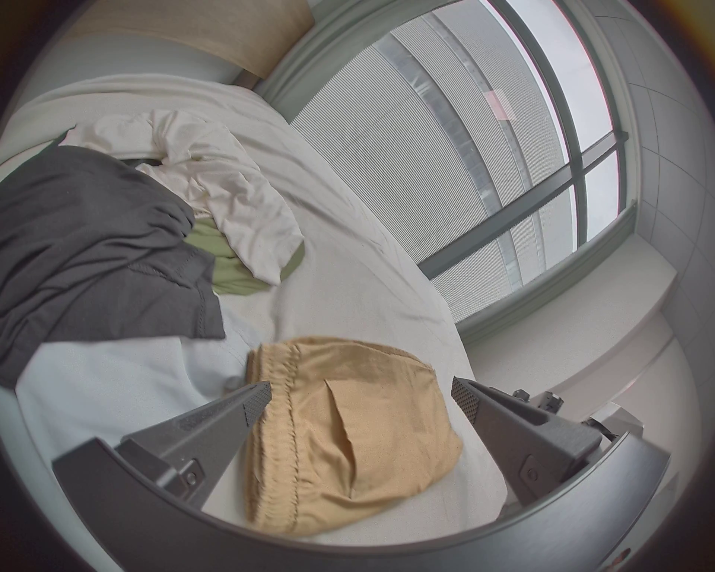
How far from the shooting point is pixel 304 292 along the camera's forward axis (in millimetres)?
272

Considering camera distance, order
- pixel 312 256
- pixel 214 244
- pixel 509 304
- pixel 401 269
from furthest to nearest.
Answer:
1. pixel 509 304
2. pixel 401 269
3. pixel 312 256
4. pixel 214 244

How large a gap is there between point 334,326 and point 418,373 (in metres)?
0.237

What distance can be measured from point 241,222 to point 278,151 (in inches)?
15.67

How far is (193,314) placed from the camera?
11.9 centimetres

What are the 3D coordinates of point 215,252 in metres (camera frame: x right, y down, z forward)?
(-0.146, -0.035, 0.170)

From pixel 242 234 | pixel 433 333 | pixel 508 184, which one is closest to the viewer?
pixel 242 234

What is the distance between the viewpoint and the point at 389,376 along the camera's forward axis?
0.961 ft

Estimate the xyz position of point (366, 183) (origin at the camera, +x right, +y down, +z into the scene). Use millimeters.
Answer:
(60, -606, 1058)

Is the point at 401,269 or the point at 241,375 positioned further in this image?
the point at 401,269

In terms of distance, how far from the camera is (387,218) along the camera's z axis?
1.211 m

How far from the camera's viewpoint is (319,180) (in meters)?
0.591

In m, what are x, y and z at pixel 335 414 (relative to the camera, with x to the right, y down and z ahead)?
(-0.020, 0.123, 0.164)

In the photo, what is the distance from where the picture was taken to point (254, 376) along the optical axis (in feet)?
0.415

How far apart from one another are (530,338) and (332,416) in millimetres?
2164

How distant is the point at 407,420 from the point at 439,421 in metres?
0.139

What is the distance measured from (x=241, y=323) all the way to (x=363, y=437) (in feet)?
0.538

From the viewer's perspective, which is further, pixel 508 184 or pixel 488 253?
pixel 488 253

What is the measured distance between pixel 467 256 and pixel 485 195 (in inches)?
17.63

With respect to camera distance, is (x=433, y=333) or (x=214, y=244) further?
(x=433, y=333)

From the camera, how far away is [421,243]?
4.428 ft

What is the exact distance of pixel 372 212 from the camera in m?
1.172

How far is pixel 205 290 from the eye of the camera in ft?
0.463
